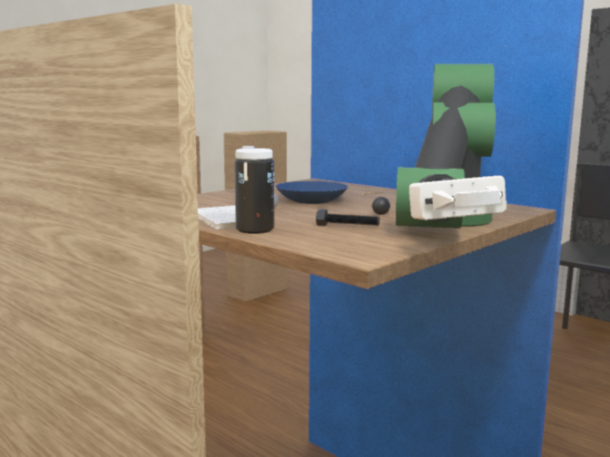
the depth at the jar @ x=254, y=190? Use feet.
3.7 feet.
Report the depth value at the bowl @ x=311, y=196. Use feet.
4.7 feet.
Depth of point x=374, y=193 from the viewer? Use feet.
5.4 feet.
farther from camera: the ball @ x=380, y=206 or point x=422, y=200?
The ball @ x=380, y=206.
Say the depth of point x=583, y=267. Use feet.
8.8 feet.
